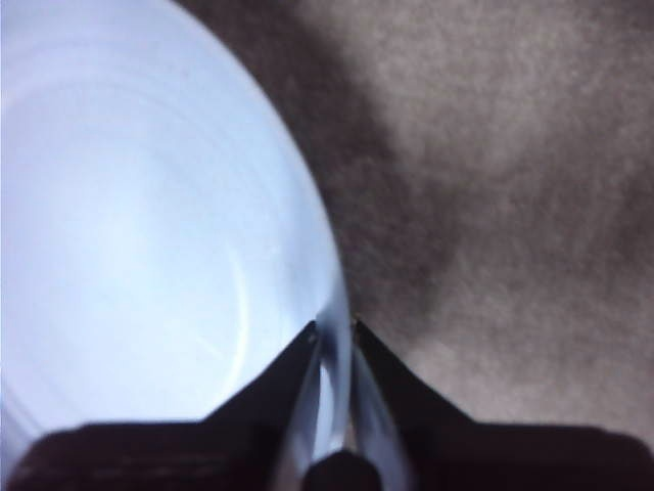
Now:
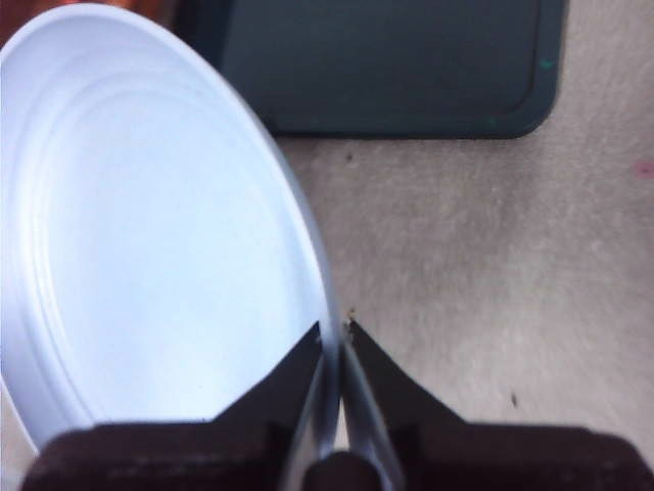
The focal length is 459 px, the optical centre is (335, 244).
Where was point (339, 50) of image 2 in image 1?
out of view
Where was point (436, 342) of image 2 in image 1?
hidden
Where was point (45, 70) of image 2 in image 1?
out of view
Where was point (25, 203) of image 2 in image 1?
out of view
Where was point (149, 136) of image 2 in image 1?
out of view
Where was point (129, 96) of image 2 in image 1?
out of view
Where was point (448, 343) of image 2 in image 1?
hidden
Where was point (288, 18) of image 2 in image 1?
out of view
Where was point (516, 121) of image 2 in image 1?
out of view
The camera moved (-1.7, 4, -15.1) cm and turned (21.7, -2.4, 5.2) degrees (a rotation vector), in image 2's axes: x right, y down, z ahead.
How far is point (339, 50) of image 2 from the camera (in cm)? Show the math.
In image 1: out of view, so can't triangulate
Depth ≈ 30.2 cm
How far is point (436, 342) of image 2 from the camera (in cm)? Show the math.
In image 1: hidden, so can't triangulate
Depth ≈ 26.0 cm
